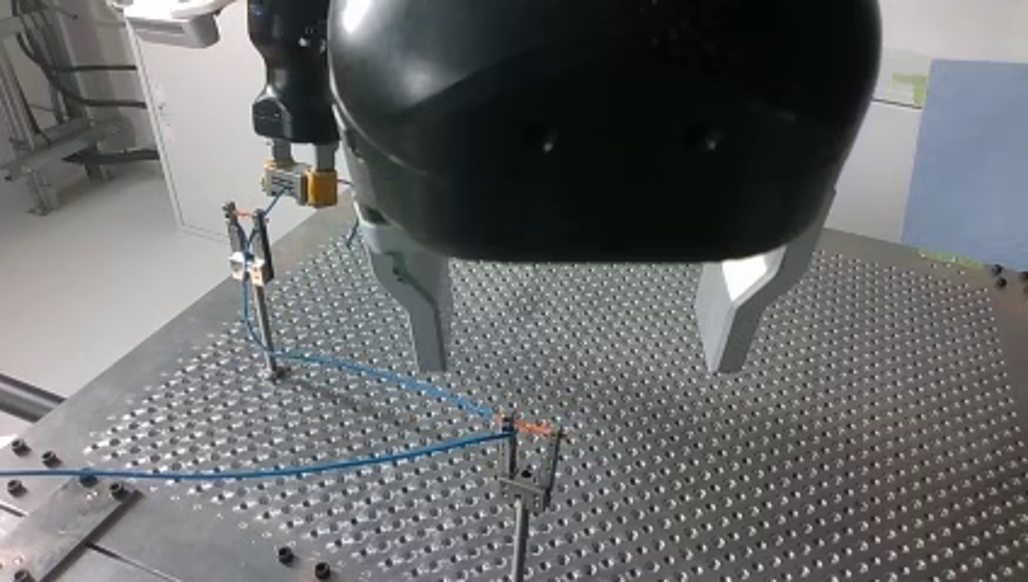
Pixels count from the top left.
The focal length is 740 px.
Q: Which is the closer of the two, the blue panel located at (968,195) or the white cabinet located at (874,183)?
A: The blue panel
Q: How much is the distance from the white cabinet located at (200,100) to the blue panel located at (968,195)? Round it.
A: 64 in
